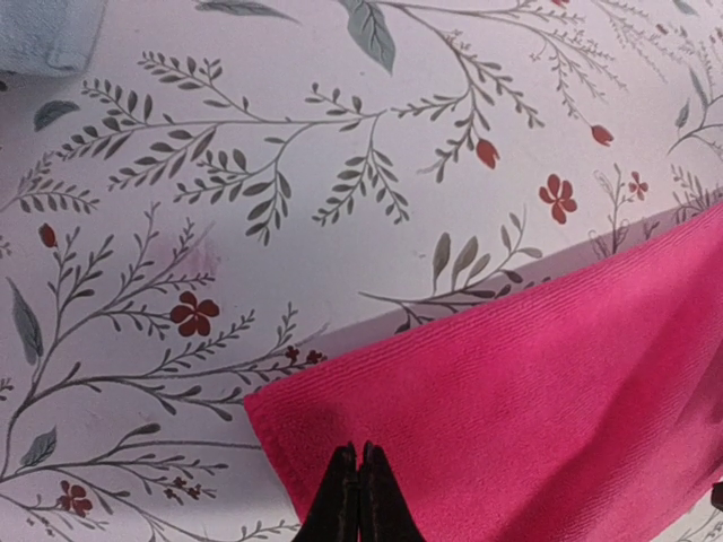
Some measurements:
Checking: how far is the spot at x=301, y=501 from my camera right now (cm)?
Estimated at 10.3 centimeters.
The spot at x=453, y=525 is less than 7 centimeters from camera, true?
No
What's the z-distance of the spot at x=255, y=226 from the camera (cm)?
It's roughly 11.2 centimeters from the lens.
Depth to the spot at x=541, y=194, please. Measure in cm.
It's 12.3 centimeters away.
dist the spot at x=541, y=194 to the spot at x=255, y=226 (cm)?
roughly 9.6 centimeters
